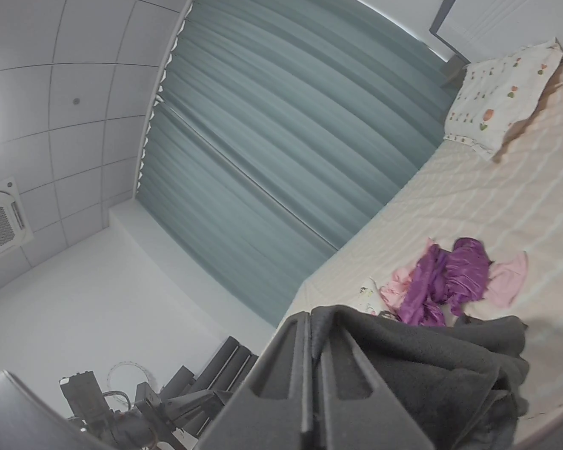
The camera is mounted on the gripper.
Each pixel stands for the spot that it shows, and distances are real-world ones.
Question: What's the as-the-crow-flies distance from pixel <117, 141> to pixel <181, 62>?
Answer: 1.16 meters

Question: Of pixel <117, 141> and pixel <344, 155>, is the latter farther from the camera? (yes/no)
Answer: no

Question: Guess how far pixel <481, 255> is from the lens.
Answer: 0.34 meters

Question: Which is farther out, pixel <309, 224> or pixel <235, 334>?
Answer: pixel <235, 334>

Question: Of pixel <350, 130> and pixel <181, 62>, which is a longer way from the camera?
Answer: pixel <181, 62>

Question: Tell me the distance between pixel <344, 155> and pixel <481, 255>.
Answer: 1.38 meters

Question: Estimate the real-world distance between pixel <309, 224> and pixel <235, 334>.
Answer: 1.74 meters

